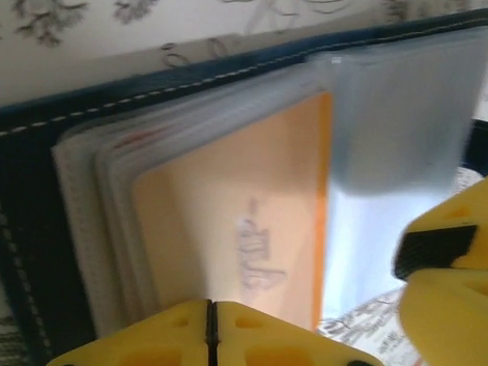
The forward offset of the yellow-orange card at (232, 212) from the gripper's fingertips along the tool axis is 1.1 cm.
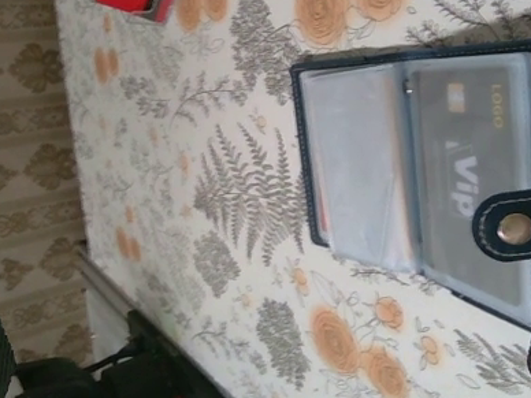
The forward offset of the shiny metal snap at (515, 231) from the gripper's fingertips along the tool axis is 6.3 cm.
